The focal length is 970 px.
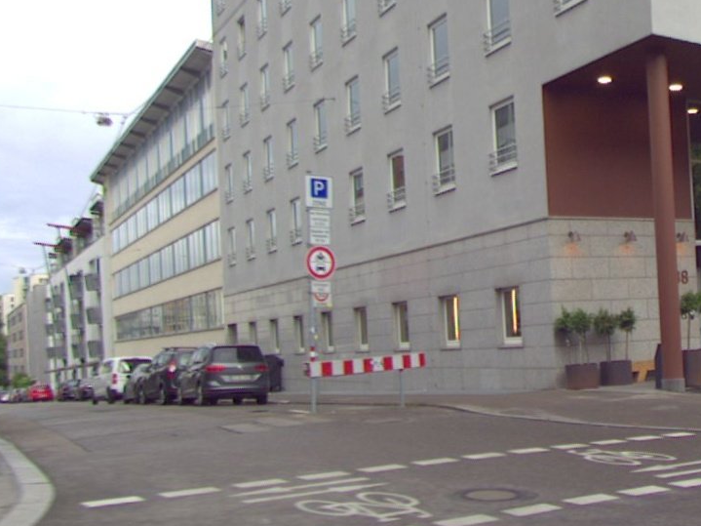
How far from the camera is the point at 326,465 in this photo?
34.2ft

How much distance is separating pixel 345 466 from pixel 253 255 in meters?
32.2

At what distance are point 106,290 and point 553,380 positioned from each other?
66.8 m

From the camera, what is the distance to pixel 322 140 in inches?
1345

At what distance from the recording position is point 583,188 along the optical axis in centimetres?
2111

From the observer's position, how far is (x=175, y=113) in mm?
56259

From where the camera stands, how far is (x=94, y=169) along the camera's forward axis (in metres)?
79.9

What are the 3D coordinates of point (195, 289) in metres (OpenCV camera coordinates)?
(-7.81, 1.38, 52.41)

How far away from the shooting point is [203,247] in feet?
167

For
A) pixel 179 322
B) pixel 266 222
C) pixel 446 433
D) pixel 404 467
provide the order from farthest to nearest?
1. pixel 179 322
2. pixel 266 222
3. pixel 446 433
4. pixel 404 467

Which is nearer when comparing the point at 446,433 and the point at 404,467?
the point at 404,467

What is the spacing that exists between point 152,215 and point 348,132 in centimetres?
3351

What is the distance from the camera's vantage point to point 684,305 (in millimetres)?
18332

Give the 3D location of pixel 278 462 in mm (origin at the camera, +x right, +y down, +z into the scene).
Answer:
(-775, 2147, 11015)

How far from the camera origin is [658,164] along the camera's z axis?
18035mm

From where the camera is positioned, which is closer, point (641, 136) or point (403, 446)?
point (403, 446)

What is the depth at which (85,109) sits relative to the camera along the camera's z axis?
98.9 ft

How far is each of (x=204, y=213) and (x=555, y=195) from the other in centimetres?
3158

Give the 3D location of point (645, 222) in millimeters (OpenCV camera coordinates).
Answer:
(6772, -905, 21565)

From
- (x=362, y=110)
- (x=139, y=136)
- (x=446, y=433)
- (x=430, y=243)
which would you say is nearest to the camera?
(x=446, y=433)

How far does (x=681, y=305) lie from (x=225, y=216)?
31.0m

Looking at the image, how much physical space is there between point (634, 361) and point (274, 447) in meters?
10.9
